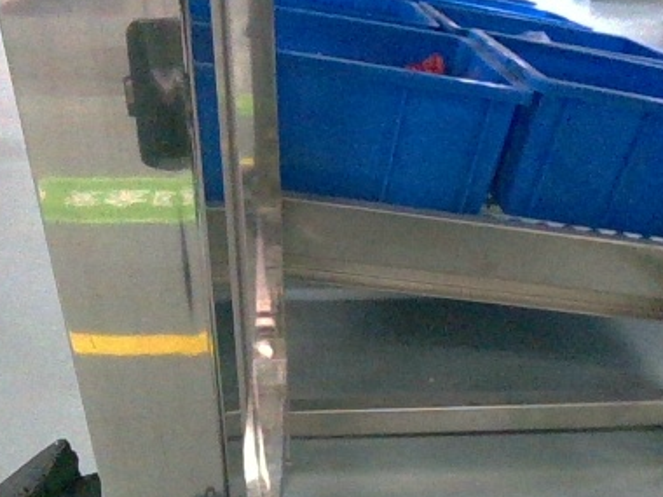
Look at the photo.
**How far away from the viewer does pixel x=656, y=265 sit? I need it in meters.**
~0.875 m

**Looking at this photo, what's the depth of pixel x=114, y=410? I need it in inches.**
~6.9 in

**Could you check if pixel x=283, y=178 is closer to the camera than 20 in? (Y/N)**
N

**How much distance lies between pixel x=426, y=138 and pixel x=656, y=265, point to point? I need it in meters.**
~0.331 m

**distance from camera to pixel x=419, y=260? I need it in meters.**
~0.857 m

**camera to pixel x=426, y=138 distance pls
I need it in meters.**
~0.838 m

